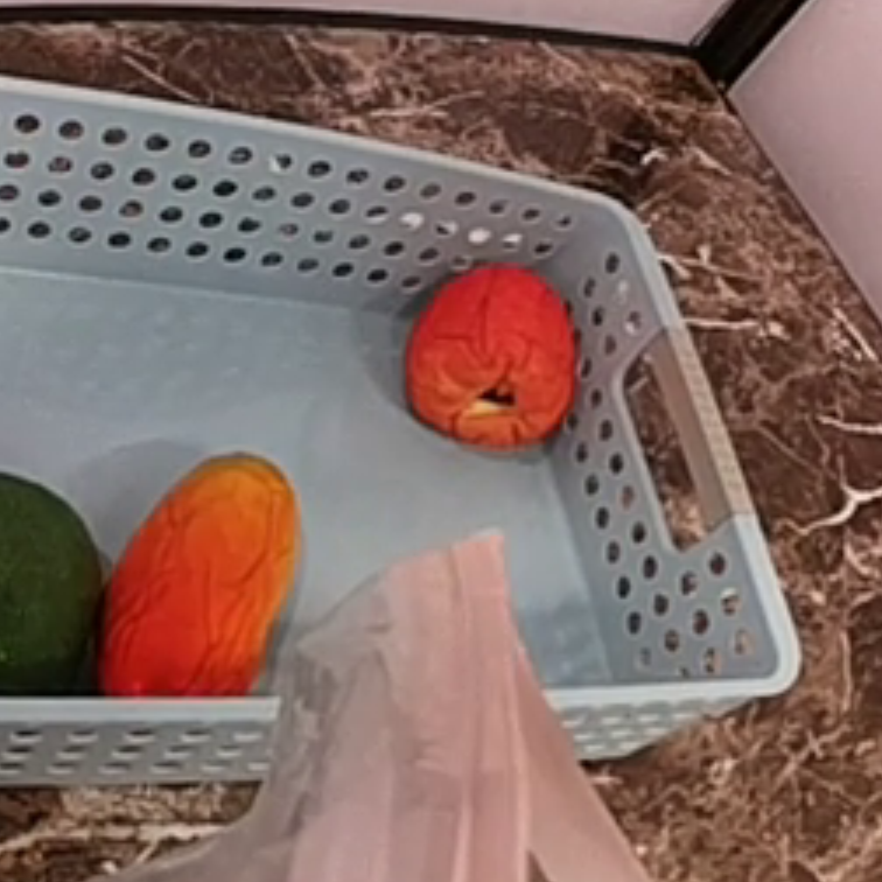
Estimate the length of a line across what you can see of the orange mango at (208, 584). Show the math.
Physical size ≈ 4.7 cm
Edges: (122, 556), (278, 608)
Size in the image = √((278 − 122)² + (608 − 556)²) = 164 px
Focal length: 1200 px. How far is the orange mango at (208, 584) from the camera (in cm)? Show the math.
Depth = focal length × physical size ÷ size in the image = 1200 × 4.7 ÷ 164 = 34.4 cm
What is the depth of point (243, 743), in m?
0.316
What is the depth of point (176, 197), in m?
0.399
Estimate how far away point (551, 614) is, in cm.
44.1
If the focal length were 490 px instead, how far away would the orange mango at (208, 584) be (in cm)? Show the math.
Depth = focal length × physical size ÷ size in the image = 490 × 4.7 ÷ 164 = 14.0 cm
